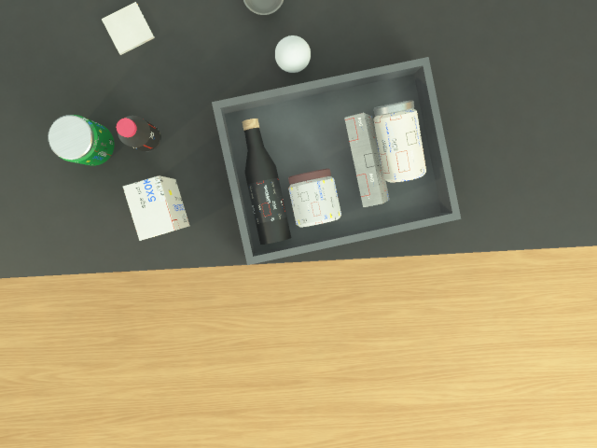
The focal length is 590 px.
I want to know how far the bottle at column 138, row 133 is from the ball at column 292, row 54.
Around 31.0 centimetres.
Find the distance between the ball at column 292, row 54 and the camera.
It's about 106.1 centimetres away.
I need to know: is the jar at column 399, row 142 over 40 centimetres from the camera?
Yes
Estimate depth: the bottle at column 138, row 133.
That's 98.7 centimetres.
Point column 512, row 300 is less than 400 centimetres from camera, true?
Yes
For this image, determine the depth of point column 337, row 322.
I'd say 179.0 centimetres.
